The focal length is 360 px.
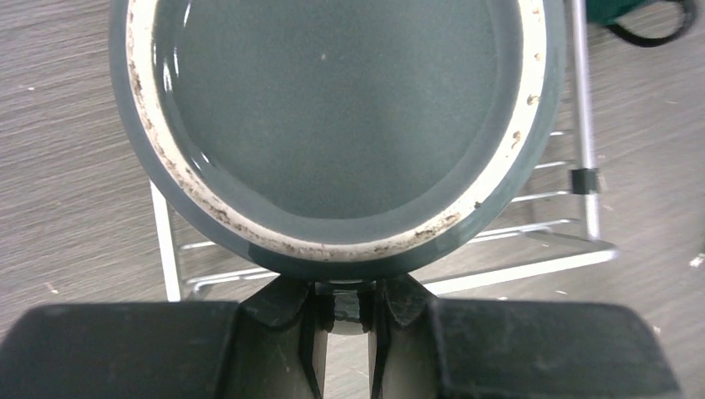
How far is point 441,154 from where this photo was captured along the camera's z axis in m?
0.07

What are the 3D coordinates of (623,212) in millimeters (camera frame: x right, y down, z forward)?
(269, 10, 353)

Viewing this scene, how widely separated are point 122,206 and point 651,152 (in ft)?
1.58

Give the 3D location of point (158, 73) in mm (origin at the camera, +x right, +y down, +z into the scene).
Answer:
(-33, -22, 60)

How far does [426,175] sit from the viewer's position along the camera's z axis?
0.07 m

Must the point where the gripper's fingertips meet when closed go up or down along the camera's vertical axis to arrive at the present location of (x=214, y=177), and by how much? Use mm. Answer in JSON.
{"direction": "up", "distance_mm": 22}

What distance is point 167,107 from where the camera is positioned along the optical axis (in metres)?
0.06

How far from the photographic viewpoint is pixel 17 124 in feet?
0.83

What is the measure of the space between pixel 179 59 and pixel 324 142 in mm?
28

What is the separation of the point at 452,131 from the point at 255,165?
37 millimetres

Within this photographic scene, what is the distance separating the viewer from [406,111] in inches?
2.55

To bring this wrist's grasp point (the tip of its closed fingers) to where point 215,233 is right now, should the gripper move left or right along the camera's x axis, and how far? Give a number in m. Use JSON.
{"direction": "left", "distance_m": 0.022}

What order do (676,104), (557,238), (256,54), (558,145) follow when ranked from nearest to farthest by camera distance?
(256,54) < (557,238) < (558,145) < (676,104)

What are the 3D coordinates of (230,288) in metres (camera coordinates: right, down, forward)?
(-0.098, 0.070, 0.288)

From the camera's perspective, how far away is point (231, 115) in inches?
2.46

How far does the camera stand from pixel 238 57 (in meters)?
0.06

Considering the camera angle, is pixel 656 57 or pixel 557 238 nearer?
pixel 557 238

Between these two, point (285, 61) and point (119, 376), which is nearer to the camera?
point (119, 376)

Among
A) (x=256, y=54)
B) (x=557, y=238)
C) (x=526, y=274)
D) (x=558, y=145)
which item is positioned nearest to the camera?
(x=256, y=54)

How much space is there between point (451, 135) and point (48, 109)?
0.31 m

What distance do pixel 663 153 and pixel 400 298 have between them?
1.355 ft

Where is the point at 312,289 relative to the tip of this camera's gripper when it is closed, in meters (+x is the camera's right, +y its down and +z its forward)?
(-0.008, 0.005, -0.057)

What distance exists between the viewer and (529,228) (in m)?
0.34

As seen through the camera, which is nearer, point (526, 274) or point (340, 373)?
point (526, 274)

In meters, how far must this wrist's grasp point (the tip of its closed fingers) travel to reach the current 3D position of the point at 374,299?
0.06

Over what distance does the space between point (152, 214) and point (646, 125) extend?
0.46 metres

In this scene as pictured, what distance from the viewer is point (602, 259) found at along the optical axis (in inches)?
9.32
